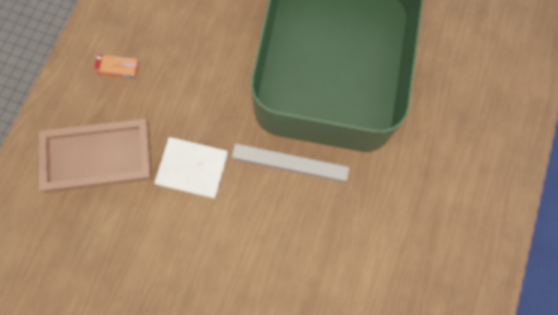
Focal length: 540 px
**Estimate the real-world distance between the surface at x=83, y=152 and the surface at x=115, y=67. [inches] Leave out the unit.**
5

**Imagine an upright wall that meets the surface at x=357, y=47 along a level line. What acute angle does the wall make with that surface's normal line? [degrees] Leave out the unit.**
0

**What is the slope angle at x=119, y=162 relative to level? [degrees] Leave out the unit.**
0

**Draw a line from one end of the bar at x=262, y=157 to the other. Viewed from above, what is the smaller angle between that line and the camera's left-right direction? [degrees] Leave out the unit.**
12

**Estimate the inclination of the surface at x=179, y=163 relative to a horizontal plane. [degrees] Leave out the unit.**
0

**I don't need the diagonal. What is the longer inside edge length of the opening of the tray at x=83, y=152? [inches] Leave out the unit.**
4

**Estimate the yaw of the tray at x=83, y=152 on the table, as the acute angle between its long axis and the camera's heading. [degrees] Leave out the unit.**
82

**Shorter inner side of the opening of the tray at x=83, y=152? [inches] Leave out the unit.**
2

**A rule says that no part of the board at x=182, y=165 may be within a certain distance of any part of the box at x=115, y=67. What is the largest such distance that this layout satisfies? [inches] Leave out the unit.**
4

